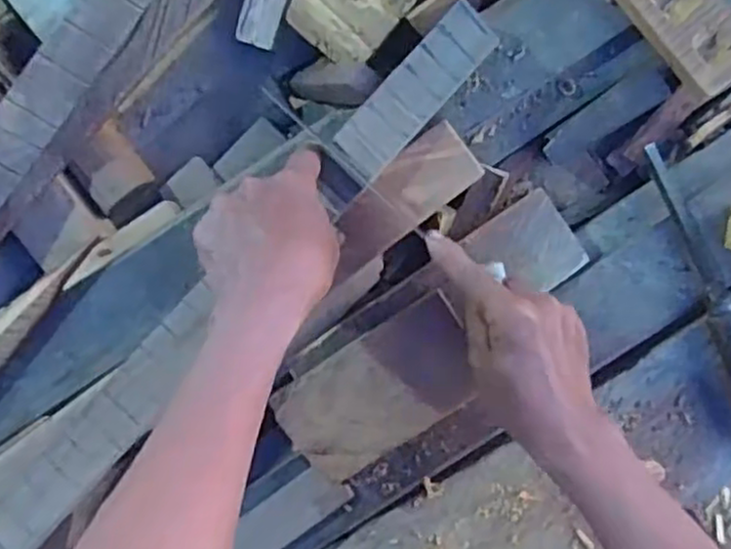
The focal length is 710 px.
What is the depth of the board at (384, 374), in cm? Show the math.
Opposite edges: (292, 443), (464, 334)
Actual size ≈ 14.0 cm
Apparent size = sqrt((464 - 292)^2 + (443 - 334)^2) = 204 px
Depth = focal length * actual size / apparent size = 710 * 14.0 / 204 = 48.7 cm
